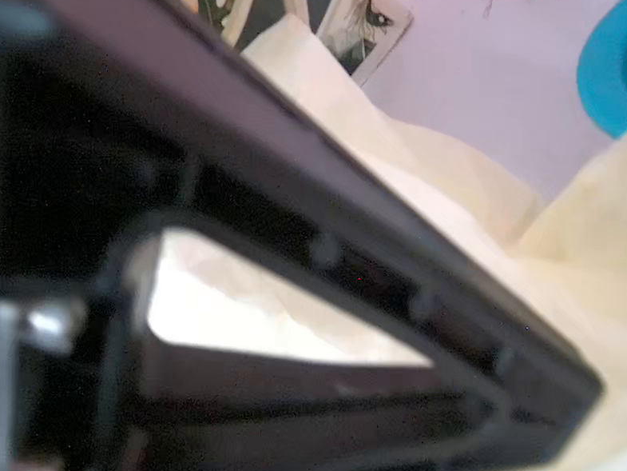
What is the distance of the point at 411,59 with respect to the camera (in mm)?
402

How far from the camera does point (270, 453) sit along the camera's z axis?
68 millimetres

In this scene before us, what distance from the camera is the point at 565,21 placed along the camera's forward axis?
0.352 metres

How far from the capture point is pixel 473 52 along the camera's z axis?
0.378 meters

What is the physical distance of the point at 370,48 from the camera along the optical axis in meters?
0.418

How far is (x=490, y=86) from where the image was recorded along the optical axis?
0.359 metres

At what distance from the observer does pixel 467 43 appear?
38.2 cm

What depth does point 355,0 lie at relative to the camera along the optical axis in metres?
0.377

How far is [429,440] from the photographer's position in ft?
0.234
